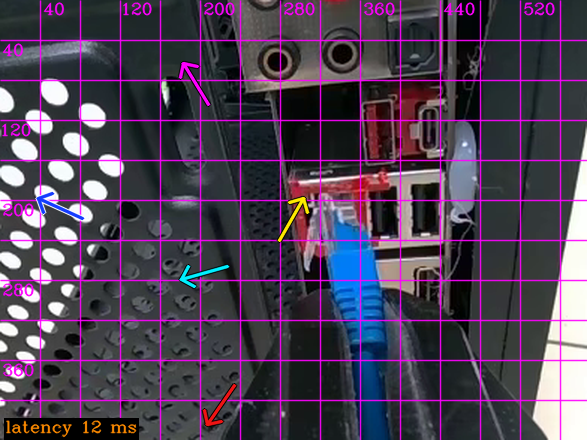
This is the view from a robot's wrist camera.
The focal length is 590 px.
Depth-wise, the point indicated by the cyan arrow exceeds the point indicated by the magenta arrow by 1 in.
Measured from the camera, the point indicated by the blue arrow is 5 in away.
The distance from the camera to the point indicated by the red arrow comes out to 6 in.
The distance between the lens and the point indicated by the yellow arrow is 5 in.
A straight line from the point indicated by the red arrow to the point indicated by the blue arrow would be 3 in long.
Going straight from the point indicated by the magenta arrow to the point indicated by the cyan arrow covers 2 in.
